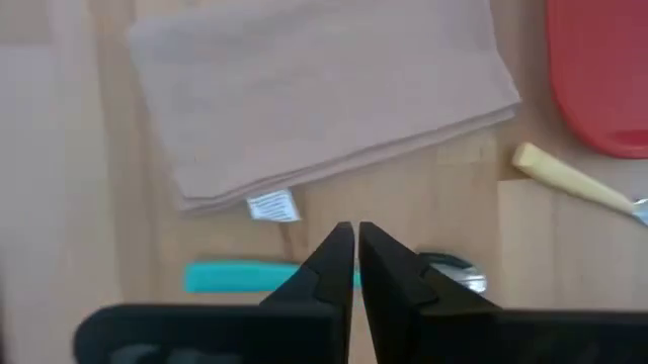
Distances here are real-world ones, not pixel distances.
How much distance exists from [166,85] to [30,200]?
0.106 meters

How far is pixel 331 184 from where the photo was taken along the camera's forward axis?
213 mm

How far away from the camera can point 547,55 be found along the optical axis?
8.87 inches

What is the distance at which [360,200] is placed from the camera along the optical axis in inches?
8.48

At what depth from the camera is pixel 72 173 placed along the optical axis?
0.194 meters

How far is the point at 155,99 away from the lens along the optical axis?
19.8 cm

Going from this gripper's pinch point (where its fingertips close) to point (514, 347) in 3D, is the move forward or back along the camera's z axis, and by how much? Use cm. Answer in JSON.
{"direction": "back", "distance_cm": 7.4}

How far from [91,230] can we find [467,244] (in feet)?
0.800

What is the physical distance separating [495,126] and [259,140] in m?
0.162

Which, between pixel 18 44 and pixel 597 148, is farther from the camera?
pixel 597 148

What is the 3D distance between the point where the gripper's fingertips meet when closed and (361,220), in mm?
108

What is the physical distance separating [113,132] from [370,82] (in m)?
0.162

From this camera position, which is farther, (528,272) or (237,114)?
(528,272)

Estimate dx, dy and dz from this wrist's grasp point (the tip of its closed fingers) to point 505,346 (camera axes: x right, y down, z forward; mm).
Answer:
(10, 0, -73)

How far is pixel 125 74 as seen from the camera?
0.195 m

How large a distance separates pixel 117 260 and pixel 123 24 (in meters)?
0.143

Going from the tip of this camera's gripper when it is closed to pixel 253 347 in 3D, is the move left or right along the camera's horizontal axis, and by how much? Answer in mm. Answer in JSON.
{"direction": "left", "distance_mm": 18}

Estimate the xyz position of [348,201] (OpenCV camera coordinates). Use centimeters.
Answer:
(1.7, 1.4, 21.4)

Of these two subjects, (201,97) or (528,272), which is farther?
(528,272)

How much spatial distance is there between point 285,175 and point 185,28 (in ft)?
0.355

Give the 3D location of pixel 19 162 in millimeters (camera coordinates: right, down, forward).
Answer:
(-180, -11, 191)

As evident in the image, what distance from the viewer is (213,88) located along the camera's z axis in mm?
202

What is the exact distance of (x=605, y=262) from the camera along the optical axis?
0.242m

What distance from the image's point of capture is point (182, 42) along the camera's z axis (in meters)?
0.198

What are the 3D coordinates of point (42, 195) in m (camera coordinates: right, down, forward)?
(-0.169, 0.009, 0.193)
